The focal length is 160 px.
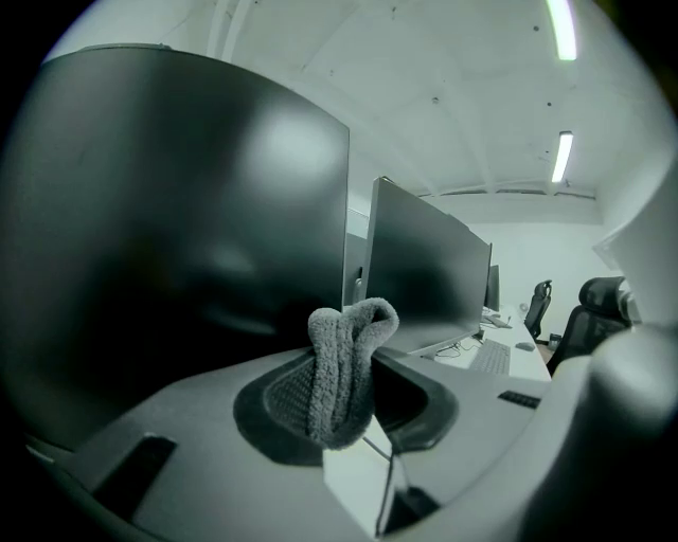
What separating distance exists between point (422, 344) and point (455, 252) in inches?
9.08

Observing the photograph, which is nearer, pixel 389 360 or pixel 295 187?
pixel 389 360

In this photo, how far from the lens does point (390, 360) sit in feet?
0.260

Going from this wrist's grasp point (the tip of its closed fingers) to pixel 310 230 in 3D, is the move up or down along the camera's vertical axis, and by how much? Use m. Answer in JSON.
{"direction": "up", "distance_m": 0.082}

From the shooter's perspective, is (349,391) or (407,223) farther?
(407,223)

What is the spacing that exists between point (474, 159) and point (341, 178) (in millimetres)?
4067

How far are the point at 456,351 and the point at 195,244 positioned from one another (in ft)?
2.631

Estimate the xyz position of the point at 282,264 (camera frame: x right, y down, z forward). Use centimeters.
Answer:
(-3.7, -0.3, 9.8)

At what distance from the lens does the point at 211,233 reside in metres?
0.072

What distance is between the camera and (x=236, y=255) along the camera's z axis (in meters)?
0.080

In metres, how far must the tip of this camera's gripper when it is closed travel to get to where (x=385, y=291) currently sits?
0.146

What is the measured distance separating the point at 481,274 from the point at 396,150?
10.440ft

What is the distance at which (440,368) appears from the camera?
2.51 inches

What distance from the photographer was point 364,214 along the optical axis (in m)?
3.660

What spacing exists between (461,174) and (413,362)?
4.577m

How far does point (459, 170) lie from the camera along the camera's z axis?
2831mm

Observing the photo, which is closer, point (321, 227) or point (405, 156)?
point (321, 227)

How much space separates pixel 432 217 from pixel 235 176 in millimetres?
337

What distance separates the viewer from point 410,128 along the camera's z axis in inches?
84.61

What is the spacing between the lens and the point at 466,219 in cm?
335.1

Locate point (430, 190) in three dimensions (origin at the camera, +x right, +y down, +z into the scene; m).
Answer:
(2.376, -2.109, 3.673)

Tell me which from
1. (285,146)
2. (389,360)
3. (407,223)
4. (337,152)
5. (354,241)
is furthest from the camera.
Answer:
(354,241)

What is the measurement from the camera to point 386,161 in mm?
3241

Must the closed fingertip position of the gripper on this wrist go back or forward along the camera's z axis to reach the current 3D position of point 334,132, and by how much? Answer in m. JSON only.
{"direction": "forward", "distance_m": 0.023}

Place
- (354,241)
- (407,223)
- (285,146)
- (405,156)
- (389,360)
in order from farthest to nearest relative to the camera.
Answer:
(405,156) > (354,241) > (407,223) > (285,146) > (389,360)

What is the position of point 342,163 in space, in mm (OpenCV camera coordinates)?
(2, -102, 138)

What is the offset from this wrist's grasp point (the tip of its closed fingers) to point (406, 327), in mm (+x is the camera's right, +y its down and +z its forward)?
(111, 54, 161)
